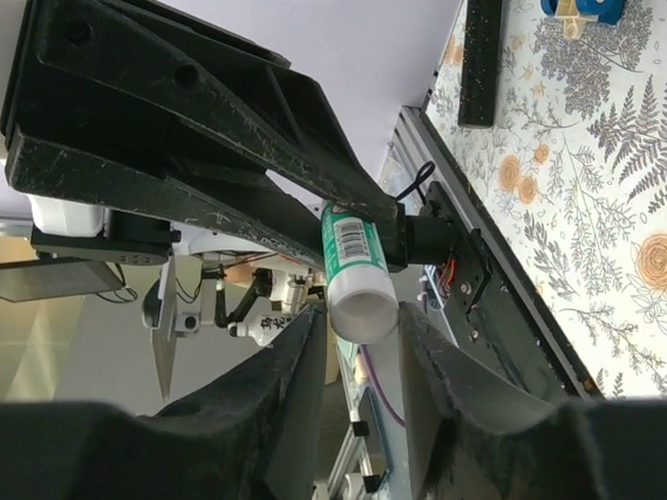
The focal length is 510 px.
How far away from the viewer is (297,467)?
7.6cm

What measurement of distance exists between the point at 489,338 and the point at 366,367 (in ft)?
1.36

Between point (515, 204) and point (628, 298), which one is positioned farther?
point (515, 204)

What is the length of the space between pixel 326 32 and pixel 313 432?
756 mm

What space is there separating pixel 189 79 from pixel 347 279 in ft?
0.28

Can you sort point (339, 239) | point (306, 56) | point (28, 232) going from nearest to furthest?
1. point (339, 239)
2. point (306, 56)
3. point (28, 232)

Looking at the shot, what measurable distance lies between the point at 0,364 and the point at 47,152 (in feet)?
12.18

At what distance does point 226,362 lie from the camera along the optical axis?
8.232 feet

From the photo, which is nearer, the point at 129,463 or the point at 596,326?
the point at 129,463

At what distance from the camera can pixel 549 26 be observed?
48.2 cm

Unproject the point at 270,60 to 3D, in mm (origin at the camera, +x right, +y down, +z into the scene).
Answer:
(-26, -79, 212)

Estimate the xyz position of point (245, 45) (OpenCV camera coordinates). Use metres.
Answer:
(-0.035, -0.083, 0.207)

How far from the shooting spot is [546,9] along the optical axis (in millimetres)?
413

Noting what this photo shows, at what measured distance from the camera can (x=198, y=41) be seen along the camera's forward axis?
181mm

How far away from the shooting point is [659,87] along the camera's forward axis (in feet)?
1.16

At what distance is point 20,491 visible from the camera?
3.2 cm

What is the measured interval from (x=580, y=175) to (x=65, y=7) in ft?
1.34

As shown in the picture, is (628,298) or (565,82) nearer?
(628,298)

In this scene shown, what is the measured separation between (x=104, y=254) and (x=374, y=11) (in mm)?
518

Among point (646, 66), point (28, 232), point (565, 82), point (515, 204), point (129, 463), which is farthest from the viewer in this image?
point (28, 232)

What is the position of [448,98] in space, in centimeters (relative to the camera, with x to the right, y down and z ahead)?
(16.0, -20.9, 69.1)

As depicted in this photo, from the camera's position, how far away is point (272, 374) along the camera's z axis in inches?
3.50

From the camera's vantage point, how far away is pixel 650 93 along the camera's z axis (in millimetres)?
362
